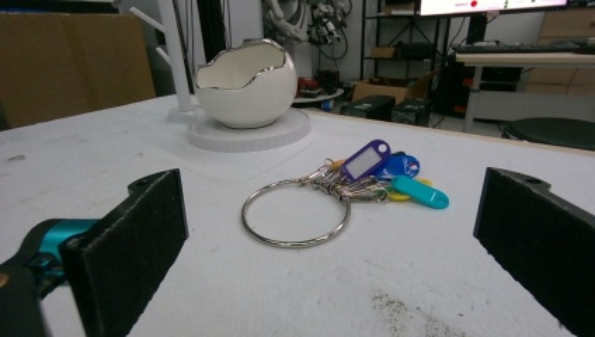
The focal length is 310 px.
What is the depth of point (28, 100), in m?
1.227
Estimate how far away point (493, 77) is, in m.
2.161
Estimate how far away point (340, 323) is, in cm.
14.8
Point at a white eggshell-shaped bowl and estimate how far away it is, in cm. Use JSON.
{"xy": [261, 101], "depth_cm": 36.3}
